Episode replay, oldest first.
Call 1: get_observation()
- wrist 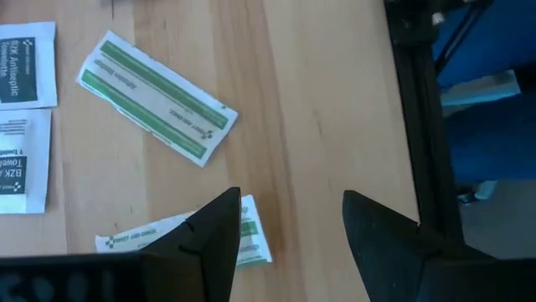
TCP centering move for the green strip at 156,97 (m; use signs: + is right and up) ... [-0.072, +0.033]
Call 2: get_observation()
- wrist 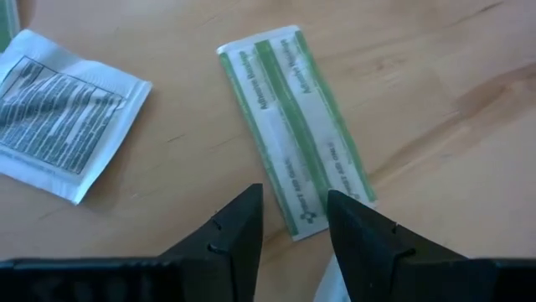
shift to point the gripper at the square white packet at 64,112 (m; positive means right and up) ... [-0.091, +0.034]
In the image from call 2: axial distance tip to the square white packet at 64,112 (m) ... 0.008
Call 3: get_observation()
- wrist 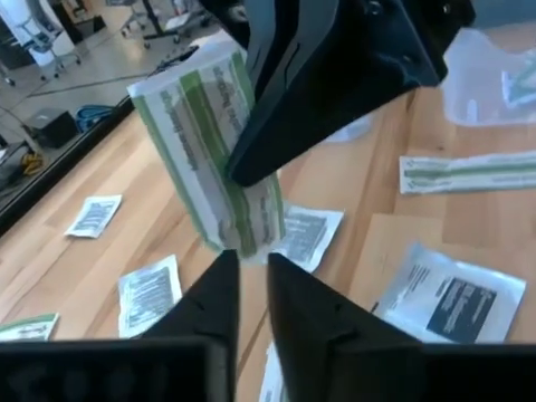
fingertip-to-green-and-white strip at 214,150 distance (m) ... 0.045
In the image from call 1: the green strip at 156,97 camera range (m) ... 0.148
